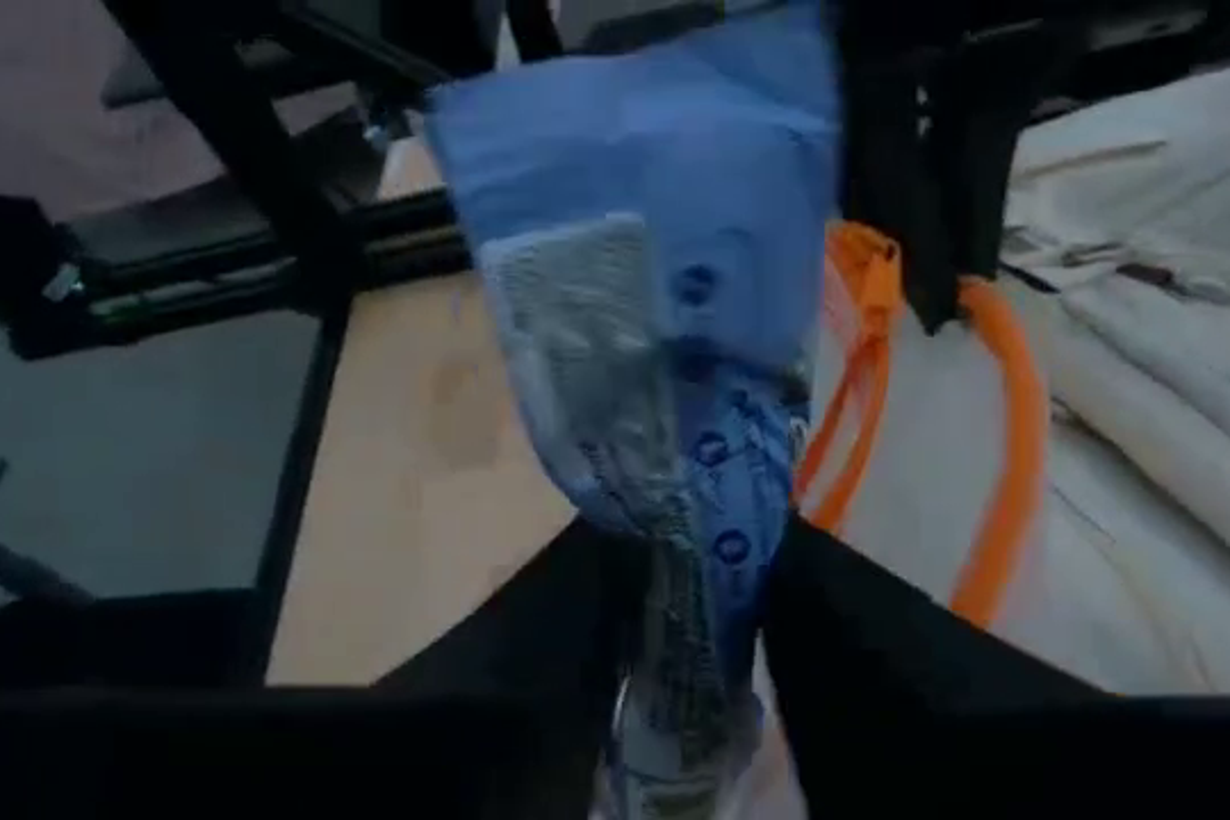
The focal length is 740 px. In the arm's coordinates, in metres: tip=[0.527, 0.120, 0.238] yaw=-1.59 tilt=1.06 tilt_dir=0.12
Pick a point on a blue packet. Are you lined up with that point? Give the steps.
Blue packet: pixel (652, 320)
Spot straight below the gripper: (681, 539)
Gap right in the image ≈ 0.004 m
Gap up in the image ≈ 0.002 m
Image right, in the arm's axes = (cos(yaw), sin(yaw)) = (cos(-1.59), sin(-1.59)) = (-0.019, -1.000)
Image up, in the arm's axes = (-sin(yaw), cos(yaw)) = (1.000, -0.019)
Move = gap right · image right + gap up · image up = 0.004 · (-0.019, -1.000) + 0.002 · (1.000, -0.019) = (0.002, -0.004) m
New position = tip + move = (0.527, 0.120) + (0.002, -0.004) = (0.529, 0.116) m
Length of the move = √(0.002² + (-0.004)²) = 0.004 m
Lined up (within 0.02 m)? 0.004 < 0.02, so yes
